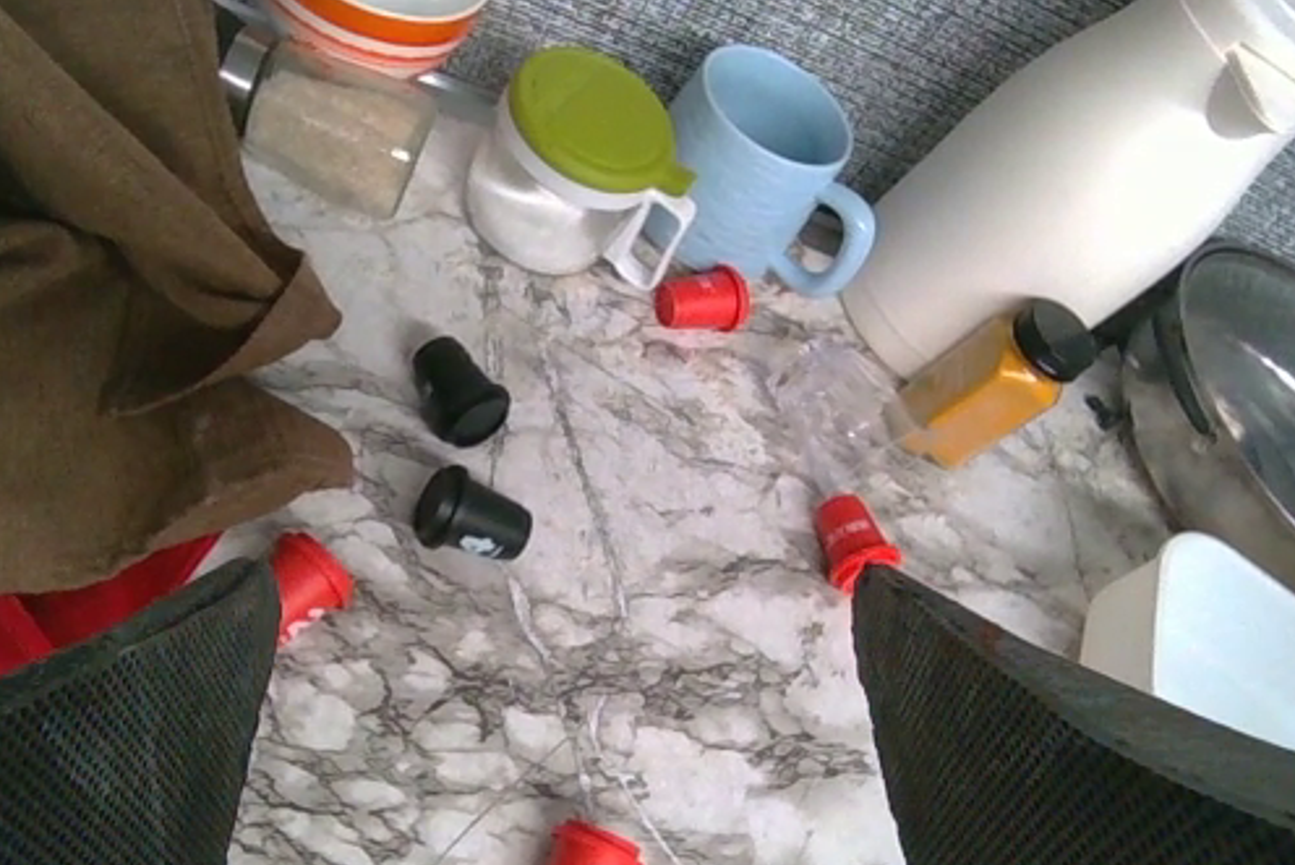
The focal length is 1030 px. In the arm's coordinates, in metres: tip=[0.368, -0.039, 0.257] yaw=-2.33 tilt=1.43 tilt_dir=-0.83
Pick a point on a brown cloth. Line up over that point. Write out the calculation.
Brown cloth: at (16, 278)
Spot straight below the gripper: (247, 855)
Gap right in the image ~ -0.111 m
Gap up in the image ~ 0.162 m
Image right, in the arm's axes = (cos(yaw), sin(yaw)) = (cos(-2.33), sin(-2.33)) = (-0.688, -0.725)
Image up, in the arm's axes = (-sin(yaw), cos(yaw)) = (0.725, -0.688)
Move = gap right * image right + gap up * image up = -0.111 * (-0.688, -0.725) + 0.162 * (0.725, -0.688) = (0.194, -0.031) m
New position = tip + move = (0.368, -0.039) + (0.194, -0.031) = (0.562, -0.070) m
Length of the move = sqrt(0.194**2 + (-0.031)**2) = 0.196 m
Lined up already (within 0.02 m)? 0.196 >= 0.02, so no
